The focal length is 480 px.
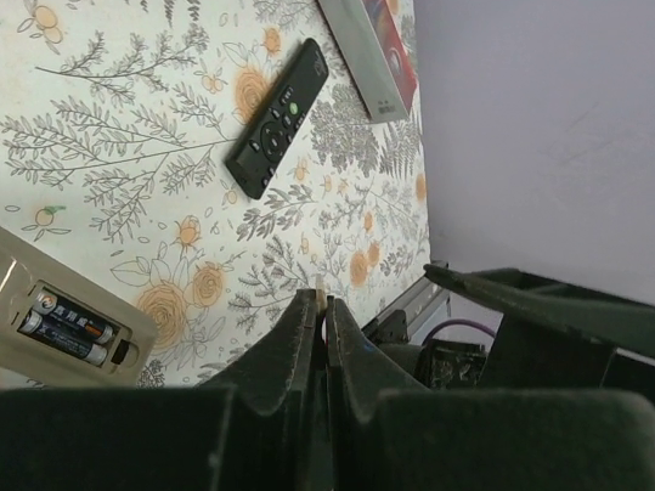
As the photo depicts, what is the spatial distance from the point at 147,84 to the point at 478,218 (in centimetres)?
54.8

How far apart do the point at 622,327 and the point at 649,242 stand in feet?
1.757

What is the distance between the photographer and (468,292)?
17.6cm

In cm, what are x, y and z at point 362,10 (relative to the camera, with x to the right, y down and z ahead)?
(3.1, -20.6, 41.7)

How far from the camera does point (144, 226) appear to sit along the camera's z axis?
0.885 ft

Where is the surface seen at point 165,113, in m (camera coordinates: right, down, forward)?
(-0.096, -0.078, 0.282)

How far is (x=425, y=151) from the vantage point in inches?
28.31

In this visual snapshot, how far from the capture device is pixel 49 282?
0.661 ft

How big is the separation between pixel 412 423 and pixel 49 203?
0.237 m

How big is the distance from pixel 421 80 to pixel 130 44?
52.0cm

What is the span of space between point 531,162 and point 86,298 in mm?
603

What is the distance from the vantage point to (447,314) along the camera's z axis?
786mm

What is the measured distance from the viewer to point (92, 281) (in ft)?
0.797

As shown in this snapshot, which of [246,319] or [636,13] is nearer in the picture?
[246,319]

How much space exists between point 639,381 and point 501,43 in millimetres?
557

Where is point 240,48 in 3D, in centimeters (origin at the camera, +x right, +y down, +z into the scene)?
(-6.2, -14.0, 33.8)

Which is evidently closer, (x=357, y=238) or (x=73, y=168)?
(x=73, y=168)

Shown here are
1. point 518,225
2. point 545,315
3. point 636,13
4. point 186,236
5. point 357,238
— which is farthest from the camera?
point 518,225

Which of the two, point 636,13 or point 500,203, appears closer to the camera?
point 636,13

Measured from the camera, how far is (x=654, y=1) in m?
0.550

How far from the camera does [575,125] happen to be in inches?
24.36

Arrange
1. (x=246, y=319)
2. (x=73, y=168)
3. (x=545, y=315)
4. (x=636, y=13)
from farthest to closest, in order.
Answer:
(x=636, y=13)
(x=246, y=319)
(x=73, y=168)
(x=545, y=315)

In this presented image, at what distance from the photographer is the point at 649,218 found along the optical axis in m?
0.604
